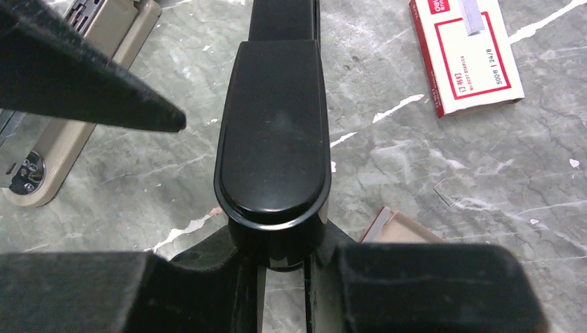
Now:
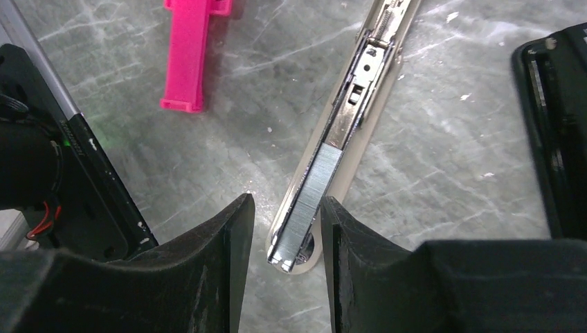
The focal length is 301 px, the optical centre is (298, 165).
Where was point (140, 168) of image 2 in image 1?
out of view
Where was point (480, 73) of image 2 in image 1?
[222, 27]
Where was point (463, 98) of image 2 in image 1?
[205, 48]
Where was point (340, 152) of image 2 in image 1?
moved
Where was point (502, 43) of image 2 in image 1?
[243, 2]
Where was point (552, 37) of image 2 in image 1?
out of view
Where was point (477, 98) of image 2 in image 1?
[216, 49]
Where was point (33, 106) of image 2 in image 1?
out of view
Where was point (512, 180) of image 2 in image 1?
hidden
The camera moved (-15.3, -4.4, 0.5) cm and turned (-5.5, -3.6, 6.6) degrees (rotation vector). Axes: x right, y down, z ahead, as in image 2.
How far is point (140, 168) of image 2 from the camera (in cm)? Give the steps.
Same point in image 1: out of view, so can't triangulate
Estimated depth ~ 22.4 cm
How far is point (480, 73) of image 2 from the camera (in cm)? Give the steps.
Same point in image 1: (222, 27)
Lens distortion: small
With the camera's turn undone = (222, 27) rotated by (5.5, 3.6, -6.6) degrees = (221, 2)
Shift in x = 221 - 480 = -259 px
Pixels from centre = 221 - 298 = -77 px
Depth = (focal length * move right - pixels from centre * move ahead) / shift = (301 * (-15.3) - (-77) * 0.5) / (-259) = (-4605.3 - (-38.5)) / (-259) = -4566.8 / (-259) = 17.6 cm
